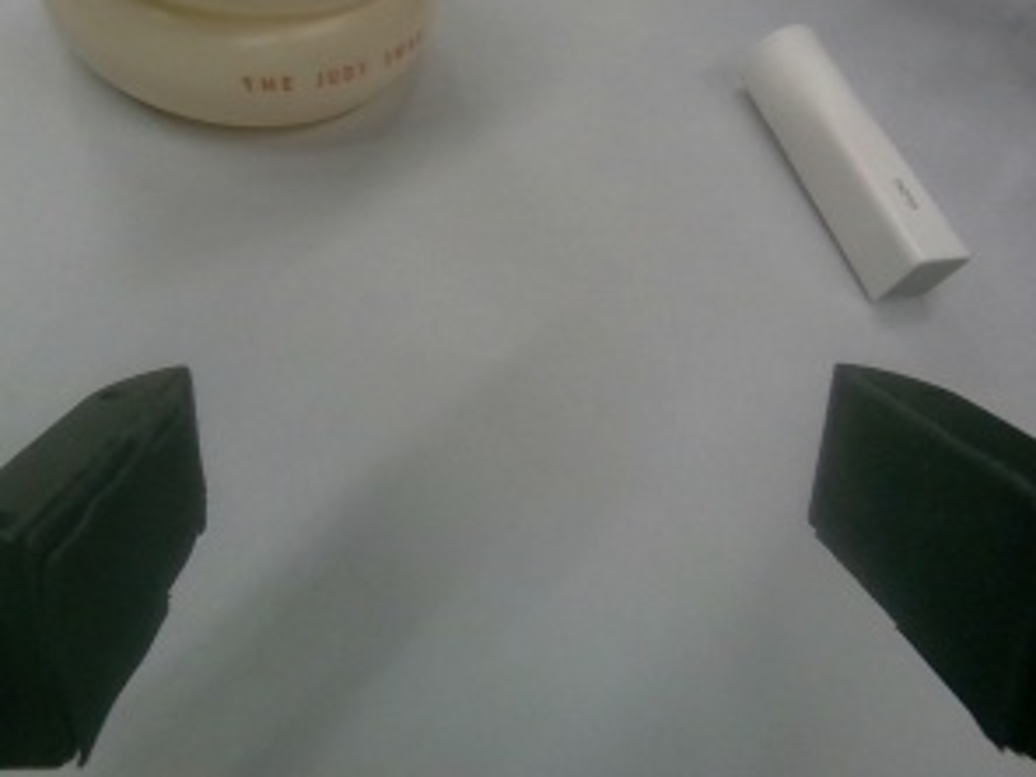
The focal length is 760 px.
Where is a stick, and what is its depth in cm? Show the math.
Position in the image: (855, 159)
Edges: (762, 39), (929, 290)
Apparent span = √((929 - 762)² + (290 - 39)²) = 301 px
True span ≈ 9.0 cm
Distance from the camera = focal length × true span / apparent span = 760 × 9.0 / 301 = 22.7 cm
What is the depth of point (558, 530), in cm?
15.7
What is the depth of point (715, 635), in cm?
15.2
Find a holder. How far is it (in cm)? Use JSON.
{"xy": [236, 26], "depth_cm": 16.9}
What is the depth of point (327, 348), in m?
0.169
